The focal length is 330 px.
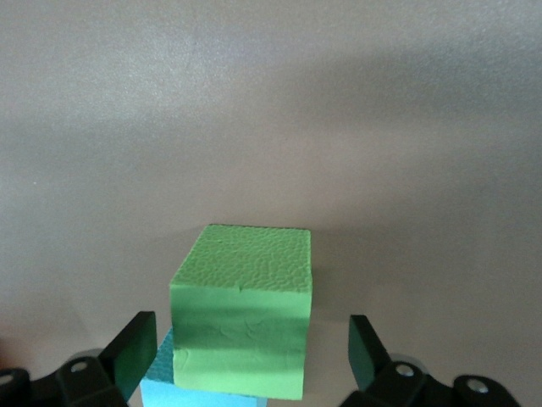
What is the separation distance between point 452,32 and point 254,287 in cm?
14.1

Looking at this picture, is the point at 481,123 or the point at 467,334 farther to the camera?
the point at 467,334

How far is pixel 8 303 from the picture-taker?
0.751 feet

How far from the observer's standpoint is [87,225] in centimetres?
19.9

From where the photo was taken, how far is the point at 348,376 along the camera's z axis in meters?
0.220

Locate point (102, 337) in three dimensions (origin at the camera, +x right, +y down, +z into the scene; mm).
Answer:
(-121, 93, 231)

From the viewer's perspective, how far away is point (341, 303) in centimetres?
20.1

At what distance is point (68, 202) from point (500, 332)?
27.1cm

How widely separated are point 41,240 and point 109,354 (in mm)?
132

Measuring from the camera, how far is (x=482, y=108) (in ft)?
0.505

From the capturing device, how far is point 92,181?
0.618 ft

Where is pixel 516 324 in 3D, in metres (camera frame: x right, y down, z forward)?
(0.144, 0.070, 0.193)

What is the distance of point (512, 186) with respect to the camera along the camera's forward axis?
0.542 feet

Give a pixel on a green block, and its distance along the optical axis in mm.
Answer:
(241, 318), 138 mm

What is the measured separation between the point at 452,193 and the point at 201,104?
13.7 cm

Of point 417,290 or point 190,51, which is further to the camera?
point 417,290

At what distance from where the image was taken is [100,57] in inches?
6.43

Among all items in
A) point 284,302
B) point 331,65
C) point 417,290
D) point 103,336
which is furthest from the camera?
point 103,336
